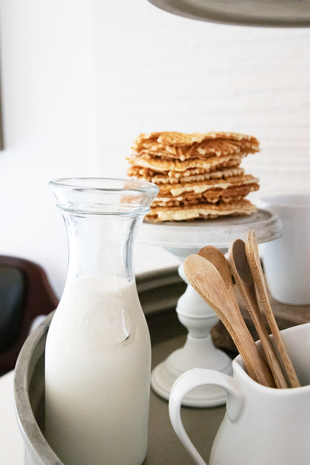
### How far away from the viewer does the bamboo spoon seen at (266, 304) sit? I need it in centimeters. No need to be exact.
43 centimeters

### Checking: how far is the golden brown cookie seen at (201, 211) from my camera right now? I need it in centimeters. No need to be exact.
59 centimeters

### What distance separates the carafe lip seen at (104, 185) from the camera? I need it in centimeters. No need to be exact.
49 centimeters

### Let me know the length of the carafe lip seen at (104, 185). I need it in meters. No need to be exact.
0.08 meters

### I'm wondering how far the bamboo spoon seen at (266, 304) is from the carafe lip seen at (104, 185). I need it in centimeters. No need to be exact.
16 centimeters

